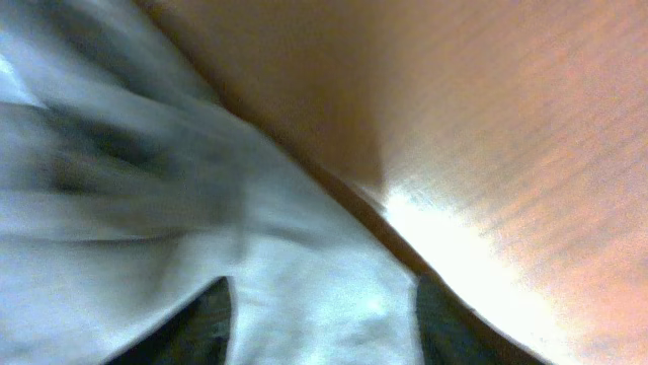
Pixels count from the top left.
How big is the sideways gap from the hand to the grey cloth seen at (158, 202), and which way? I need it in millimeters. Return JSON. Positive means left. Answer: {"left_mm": 59}
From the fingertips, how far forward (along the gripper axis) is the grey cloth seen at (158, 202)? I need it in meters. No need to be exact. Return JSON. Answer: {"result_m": 0.03}
